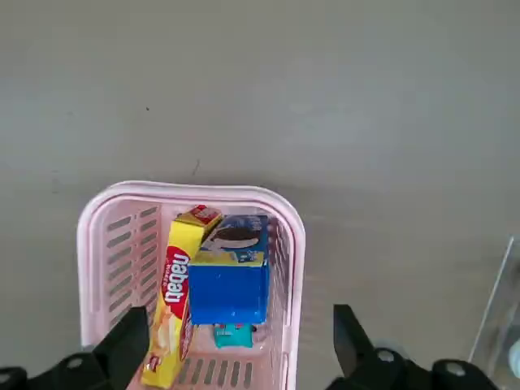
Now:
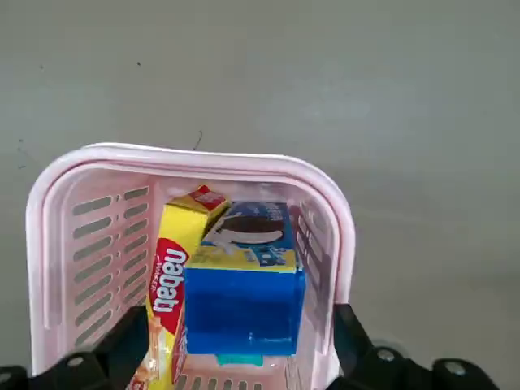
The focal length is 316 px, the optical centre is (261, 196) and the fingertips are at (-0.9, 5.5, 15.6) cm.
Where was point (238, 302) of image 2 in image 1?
[224, 287]
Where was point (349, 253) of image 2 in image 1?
[301, 254]
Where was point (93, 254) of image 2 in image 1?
[119, 259]
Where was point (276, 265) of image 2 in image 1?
[249, 261]
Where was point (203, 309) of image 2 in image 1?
[202, 293]
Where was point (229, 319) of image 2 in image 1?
[219, 299]
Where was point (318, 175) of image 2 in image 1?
[278, 200]
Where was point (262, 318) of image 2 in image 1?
[241, 297]
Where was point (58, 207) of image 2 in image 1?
[97, 228]
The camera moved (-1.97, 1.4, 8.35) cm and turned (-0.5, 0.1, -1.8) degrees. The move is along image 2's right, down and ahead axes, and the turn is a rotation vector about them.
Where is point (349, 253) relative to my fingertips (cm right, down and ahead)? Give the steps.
Same point in image 1: (301, 254)
Lens distortion: small
Corrected for the turn = (301, 254) rotated by (0.5, -0.1, 1.8) degrees = (299, 252)
Shift in x = 299 - 349 = -50 px
Pixels from centre = 299 - 261 = 38 px
Depth = (focal length * move right - pixels from centre * move ahead) / shift = (316 * (-1.97) - 38 * 8.35) / (-50) = (-622.52 - 317.3) / (-50) = -939.82 / (-50) = 18.8 cm
Right of the camera = (x - centre x) * depth / focal length = (349 - 261) * 18.8 / 316 = 5.2 cm
Down from the camera = (y - centre y) * depth / focal length = (253 - 196) * 18.8 / 316 = 3.4 cm
Offset = (right, down, depth) - fingertips = (5.2, 3.4, 18.8) - (-0.9, 5.5, 15.6) = (6.1, -2.1, 3.2) cm
Is that point where the fingertips would close? no
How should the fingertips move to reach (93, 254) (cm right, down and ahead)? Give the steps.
Same point in image 1: (119, 259)
Lens distortion: small
Corrected for the turn = (119, 259) rotated by (0.5, -0.1, 1.8) degrees = (117, 252)
Shift in x = 117 - 93 = 24 px
Pixels from centre = 117 - 261 = -144 px
Depth = (focal length * move right - pixels from centre * move ahead) / shift = (316 * (-1.97) - (-144) * 8.35) / 24 = (-622.52 - (-1202.4)) / 24 = 579.88 / 24 = 24.2 cm
Right of the camera ~ -13.0 cm
Down from the camera ~ 4.5 cm
Offset = (right, down, depth) - fingertips = (-13.0, 4.5, 24.2) - (-0.9, 5.5, 15.6) = (-12.1, -1.0, 8.6) cm
Is that point where the fingertips would close? no
